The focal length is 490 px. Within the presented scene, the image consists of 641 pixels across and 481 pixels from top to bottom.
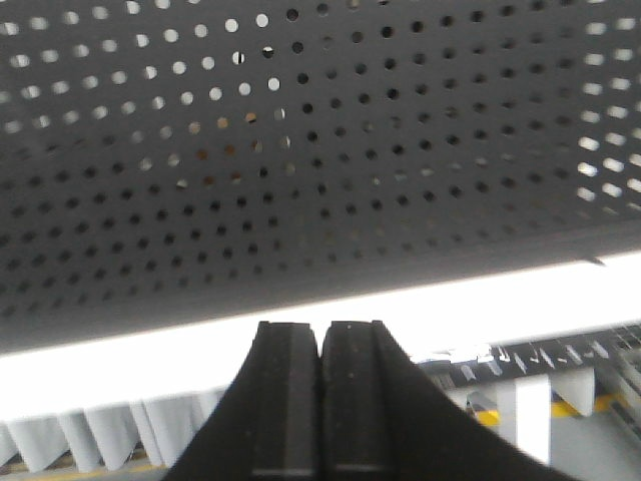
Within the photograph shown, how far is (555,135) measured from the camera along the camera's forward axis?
0.302 m

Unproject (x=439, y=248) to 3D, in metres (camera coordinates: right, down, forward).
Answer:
(0.079, 0.016, 0.327)

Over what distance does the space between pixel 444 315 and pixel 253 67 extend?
0.619 ft

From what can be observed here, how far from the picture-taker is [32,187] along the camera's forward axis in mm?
296

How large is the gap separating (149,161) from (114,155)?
1.9 centimetres

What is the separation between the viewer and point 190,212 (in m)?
0.311

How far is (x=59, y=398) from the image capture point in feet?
1.026

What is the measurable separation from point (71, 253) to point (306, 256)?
14.8 centimetres

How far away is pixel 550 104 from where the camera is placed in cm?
29.4

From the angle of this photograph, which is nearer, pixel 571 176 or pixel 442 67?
pixel 442 67

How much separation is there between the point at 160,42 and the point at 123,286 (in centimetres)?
15.5

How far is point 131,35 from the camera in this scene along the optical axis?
26.6 centimetres

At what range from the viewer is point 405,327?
0.314 m

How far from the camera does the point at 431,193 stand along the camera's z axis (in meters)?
0.316

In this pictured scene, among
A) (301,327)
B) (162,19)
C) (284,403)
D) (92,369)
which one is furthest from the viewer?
(92,369)

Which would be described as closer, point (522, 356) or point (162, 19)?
point (162, 19)

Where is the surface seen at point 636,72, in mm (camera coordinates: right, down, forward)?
(184, -88, 290)

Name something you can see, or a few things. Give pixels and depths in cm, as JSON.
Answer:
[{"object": "white table", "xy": [120, 366], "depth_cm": 32.3}]
